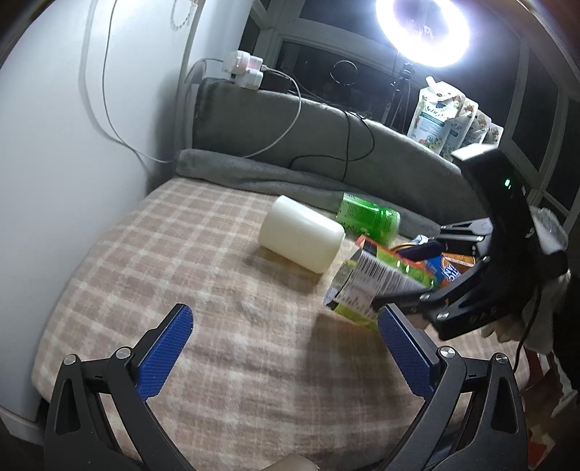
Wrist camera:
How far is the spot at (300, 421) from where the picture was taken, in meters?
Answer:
0.140 meters from the camera.
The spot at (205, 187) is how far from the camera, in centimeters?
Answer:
The depth is 38.7 centimeters.
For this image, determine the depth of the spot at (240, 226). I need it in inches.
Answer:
12.8 inches.
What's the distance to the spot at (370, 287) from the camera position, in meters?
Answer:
That's 0.167 meters.
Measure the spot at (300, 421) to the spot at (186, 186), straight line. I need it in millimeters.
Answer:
My estimate is 395 millimeters.
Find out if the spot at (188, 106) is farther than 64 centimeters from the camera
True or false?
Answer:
false
